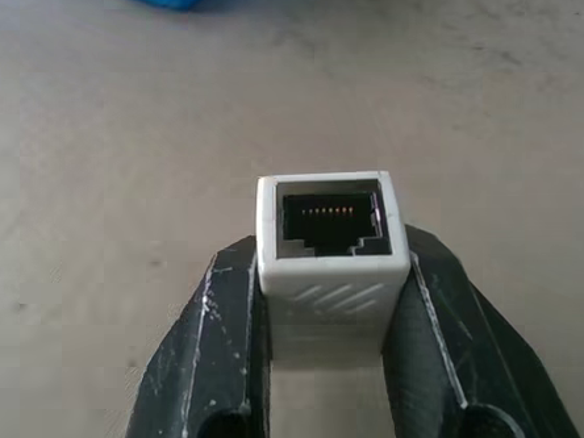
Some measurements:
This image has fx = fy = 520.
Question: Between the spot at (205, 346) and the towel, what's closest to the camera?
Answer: No towel visible.

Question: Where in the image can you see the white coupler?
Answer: (325, 236)

